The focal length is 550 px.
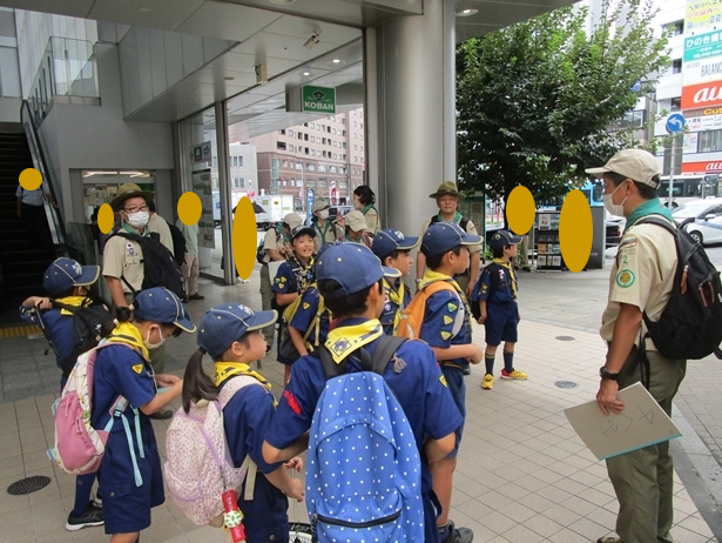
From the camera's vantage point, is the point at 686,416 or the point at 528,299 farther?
the point at 528,299

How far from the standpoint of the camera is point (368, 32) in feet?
21.3

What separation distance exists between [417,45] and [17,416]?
5.57 meters

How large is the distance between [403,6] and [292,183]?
62465 millimetres

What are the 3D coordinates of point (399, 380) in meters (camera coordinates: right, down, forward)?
(0.12, 0.33, 1.69)

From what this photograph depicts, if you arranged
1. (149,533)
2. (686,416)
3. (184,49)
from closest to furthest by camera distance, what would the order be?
(149,533)
(686,416)
(184,49)

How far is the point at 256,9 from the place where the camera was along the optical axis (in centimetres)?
594

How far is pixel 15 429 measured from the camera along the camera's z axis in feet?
16.1

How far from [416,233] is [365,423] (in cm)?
491

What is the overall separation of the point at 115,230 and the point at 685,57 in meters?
39.1

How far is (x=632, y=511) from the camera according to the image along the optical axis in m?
2.62

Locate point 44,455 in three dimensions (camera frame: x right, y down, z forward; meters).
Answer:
(-2.54, 1.47, 4.36)

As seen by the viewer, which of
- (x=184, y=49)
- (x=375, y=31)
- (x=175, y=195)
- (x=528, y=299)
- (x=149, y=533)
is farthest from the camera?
(x=175, y=195)

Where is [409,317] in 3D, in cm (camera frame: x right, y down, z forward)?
(26, 25, 294)

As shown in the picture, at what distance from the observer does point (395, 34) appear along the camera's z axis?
20.1ft

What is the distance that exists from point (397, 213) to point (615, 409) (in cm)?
408

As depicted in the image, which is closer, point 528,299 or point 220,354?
point 220,354

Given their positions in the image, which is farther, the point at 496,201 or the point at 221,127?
the point at 496,201

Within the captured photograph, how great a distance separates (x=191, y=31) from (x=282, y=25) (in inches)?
44.6

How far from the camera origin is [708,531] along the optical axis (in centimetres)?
319

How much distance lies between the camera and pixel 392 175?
6.38 m

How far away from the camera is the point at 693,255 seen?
2.50m

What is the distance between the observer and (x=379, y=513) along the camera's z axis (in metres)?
1.50
